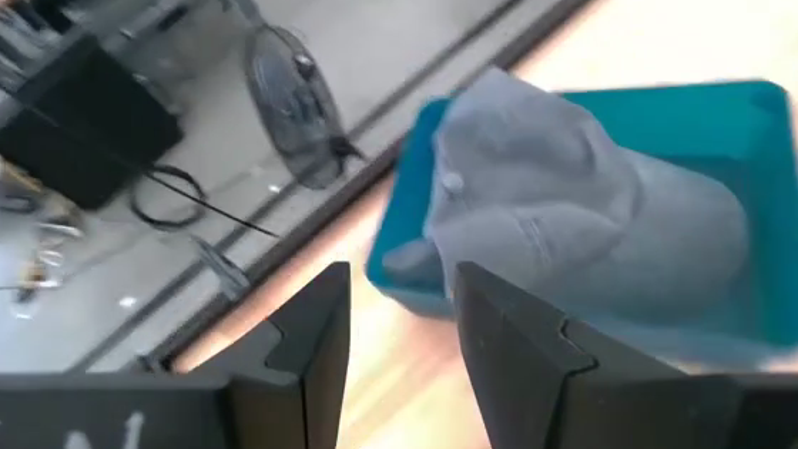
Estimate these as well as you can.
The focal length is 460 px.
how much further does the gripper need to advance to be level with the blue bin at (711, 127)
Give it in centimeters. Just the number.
24.3
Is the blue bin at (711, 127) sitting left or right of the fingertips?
right
